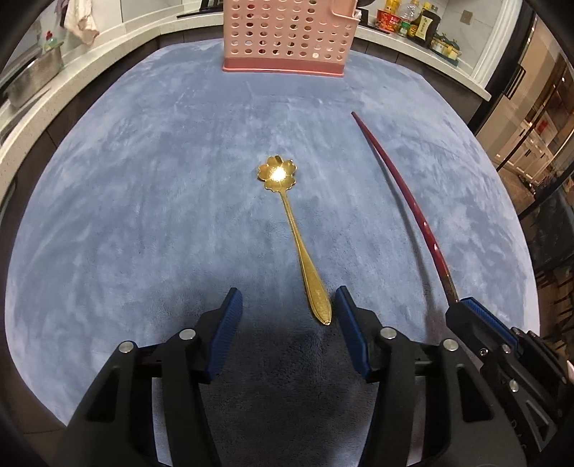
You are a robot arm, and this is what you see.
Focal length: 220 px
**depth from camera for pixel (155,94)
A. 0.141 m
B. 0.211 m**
B

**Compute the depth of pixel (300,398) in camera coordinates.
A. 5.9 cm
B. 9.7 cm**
B

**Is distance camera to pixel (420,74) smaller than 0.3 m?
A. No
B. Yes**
A

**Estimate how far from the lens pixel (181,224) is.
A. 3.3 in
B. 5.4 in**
B

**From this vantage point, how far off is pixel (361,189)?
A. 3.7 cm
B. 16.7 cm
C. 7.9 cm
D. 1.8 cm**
B

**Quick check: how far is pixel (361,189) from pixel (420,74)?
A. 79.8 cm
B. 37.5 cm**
A

